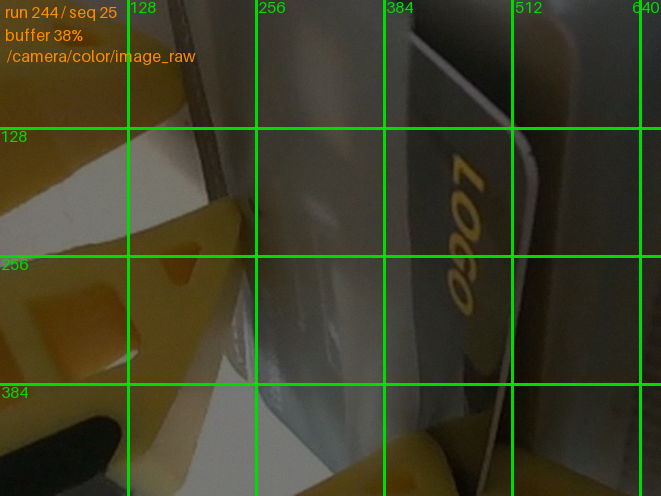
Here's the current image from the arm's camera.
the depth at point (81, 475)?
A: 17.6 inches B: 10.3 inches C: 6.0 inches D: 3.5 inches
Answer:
D: 3.5 inches
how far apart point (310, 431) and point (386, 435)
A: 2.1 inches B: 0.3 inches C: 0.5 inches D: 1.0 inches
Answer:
D: 1.0 inches
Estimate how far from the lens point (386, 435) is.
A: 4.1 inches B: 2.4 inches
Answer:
A: 4.1 inches
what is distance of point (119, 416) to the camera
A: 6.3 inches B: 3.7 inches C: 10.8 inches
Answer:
B: 3.7 inches
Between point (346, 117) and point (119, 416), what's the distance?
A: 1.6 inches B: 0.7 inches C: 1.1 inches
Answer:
A: 1.6 inches
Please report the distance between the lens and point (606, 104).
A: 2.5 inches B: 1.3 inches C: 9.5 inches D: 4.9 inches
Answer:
A: 2.5 inches
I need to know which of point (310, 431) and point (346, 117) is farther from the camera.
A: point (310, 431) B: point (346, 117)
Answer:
A: point (310, 431)
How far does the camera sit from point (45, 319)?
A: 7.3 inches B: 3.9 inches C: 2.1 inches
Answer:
B: 3.9 inches
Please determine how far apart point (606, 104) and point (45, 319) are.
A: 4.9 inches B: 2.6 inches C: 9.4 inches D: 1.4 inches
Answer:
B: 2.6 inches
